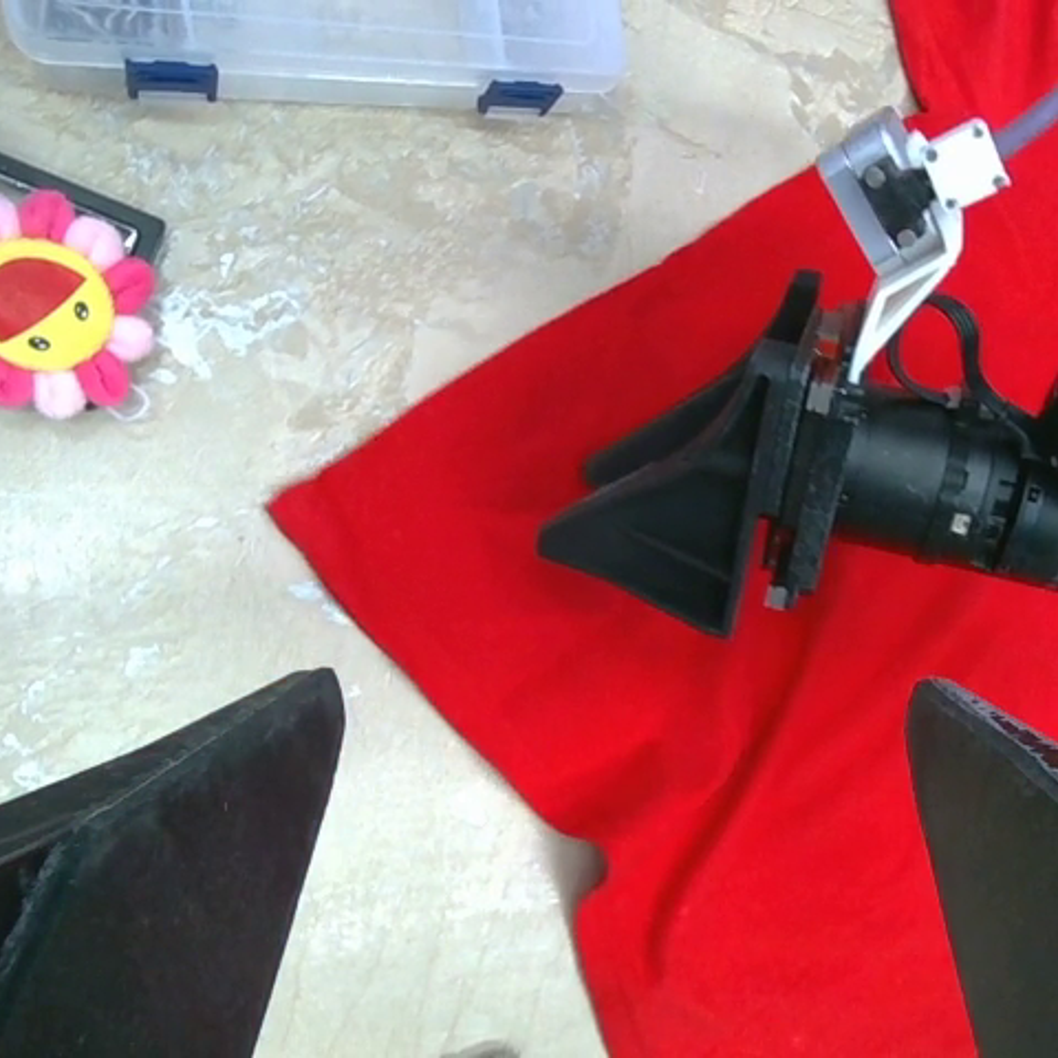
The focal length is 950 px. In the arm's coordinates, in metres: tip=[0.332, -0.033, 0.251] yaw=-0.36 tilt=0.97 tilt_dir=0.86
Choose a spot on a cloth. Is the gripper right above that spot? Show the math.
Cloth: at (693, 748)
Spot straight below the gripper: (369, 621)
Offset right in the image ≈ 0.141 m
Offset up in the image ≈ -0.058 m
Image right, in the arm's axes = (cos(yaw), sin(yaw)) = (cos(-0.36), sin(-0.36)) = (0.936, -0.352)
Image up, in the arm's axes = (-sin(yaw), cos(yaw)) = (0.352, 0.936)
Move = offset right × image right + offset up × image up = 0.141 × (0.936, -0.352) + (-0.058) × (0.352, 0.936) = (0.112, -0.104) m
New position = tip + move = (0.332, -0.033) + (0.112, -0.104) = (0.444, -0.137) m
Distance to move = √(0.112² + (-0.104)²) = 0.153 m
Lined up (within 0.02 m)? 0.153 ≥ 0.02, so no
